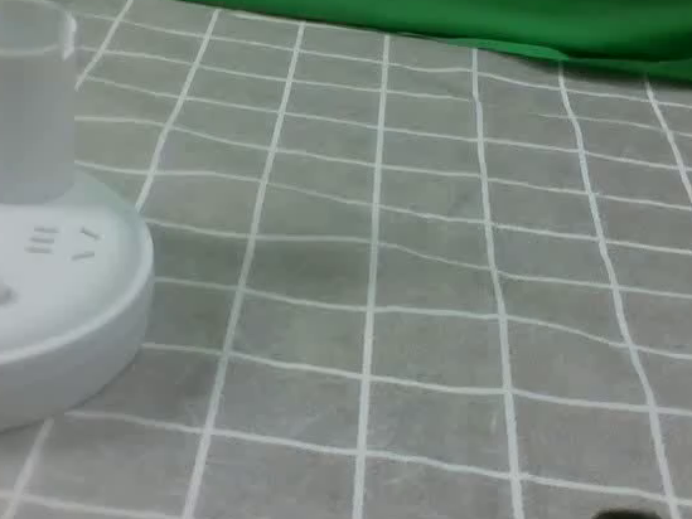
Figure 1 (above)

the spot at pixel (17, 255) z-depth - 37.3 cm
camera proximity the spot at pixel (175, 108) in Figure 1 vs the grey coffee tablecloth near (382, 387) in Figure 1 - The grey coffee tablecloth near (382, 387) in Figure 1
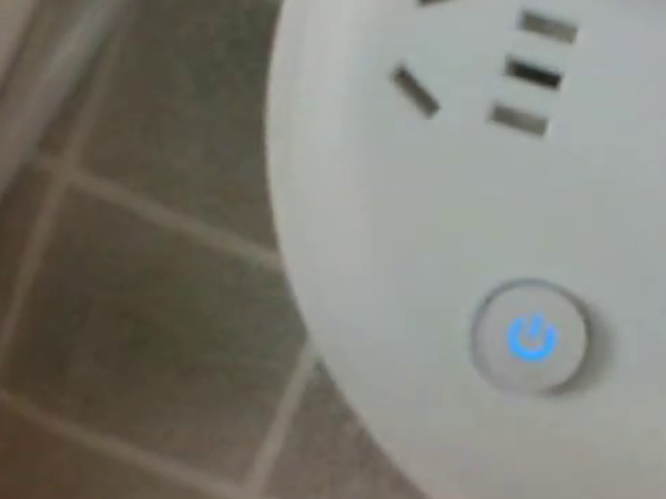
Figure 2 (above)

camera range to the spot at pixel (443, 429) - 17.4 cm
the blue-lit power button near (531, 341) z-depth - 16.7 cm
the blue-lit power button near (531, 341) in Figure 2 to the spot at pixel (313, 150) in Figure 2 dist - 4.0 cm
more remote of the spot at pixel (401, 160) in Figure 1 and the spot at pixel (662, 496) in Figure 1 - The spot at pixel (401, 160) in Figure 1
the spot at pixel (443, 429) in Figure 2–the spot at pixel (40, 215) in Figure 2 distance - 8.0 cm
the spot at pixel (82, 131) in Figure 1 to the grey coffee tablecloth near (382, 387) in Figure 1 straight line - 20.6 cm
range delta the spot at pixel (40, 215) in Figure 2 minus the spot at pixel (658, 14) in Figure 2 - 5.2 cm
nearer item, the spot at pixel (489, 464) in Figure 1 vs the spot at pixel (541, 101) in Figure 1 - The spot at pixel (489, 464) in Figure 1
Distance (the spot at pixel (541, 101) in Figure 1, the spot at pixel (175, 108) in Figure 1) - 20.1 cm
